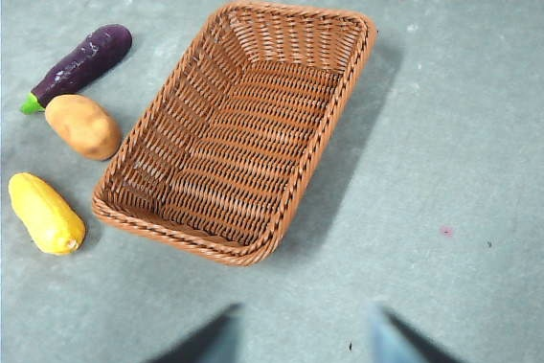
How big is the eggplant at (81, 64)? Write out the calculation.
True size ≈ 16.6 cm
Endpoints: (21, 110), (127, 30)
Size in pixels = √((127 − 21)² + (110 − 30)²) = 133 px
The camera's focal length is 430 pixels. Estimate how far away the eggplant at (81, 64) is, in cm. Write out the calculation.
Depth = focal length × true size / size in pixels = 430 × 16.6 / 133 = 53.7 cm
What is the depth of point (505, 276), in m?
0.36
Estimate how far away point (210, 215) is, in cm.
42.3
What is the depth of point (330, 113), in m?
0.39
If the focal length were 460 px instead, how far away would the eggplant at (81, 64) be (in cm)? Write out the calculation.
Depth = focal length × true size / size in pixels = 460 × 16.6 / 133 = 57.4 cm
